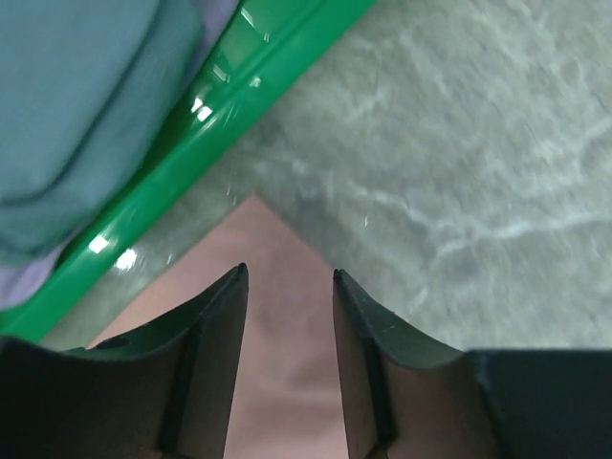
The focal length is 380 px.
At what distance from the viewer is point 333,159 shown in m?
0.192

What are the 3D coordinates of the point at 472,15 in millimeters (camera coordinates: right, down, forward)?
(86, -110, 188)

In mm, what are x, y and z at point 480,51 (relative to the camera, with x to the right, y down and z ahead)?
(92, -94, 194)

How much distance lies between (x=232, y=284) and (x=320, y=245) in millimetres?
86

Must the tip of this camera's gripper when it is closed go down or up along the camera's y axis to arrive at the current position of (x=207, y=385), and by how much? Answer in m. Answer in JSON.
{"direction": "down", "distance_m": 0.019}

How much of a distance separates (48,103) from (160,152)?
64 mm

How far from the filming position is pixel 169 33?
0.123 metres

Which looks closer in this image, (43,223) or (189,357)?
(189,357)

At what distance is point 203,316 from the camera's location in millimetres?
93

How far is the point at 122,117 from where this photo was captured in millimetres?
125

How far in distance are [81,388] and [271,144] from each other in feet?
0.499

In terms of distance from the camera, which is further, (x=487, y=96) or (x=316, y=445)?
(x=316, y=445)

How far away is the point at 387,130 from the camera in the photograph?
0.636ft

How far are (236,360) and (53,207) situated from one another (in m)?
0.081

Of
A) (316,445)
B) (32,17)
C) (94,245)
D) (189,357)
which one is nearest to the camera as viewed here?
(189,357)

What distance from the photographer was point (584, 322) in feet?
0.825

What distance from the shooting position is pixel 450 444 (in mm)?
39

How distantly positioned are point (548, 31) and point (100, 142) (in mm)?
226

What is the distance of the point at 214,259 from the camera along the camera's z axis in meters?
0.192

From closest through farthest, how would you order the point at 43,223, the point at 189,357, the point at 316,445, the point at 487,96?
the point at 189,357
the point at 43,223
the point at 487,96
the point at 316,445

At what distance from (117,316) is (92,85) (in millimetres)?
121

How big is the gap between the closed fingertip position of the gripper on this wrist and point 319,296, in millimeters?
63

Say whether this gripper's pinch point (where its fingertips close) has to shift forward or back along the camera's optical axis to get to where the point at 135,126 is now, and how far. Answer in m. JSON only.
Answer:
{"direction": "back", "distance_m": 0.020}

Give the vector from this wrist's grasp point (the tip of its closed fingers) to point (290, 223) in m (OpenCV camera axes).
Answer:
(-0.002, -0.022, 0.046)

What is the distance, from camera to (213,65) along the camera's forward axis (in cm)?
16.8

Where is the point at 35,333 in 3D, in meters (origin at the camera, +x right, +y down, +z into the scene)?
(-0.123, 0.046, 0.170)

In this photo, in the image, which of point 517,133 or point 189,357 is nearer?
point 189,357
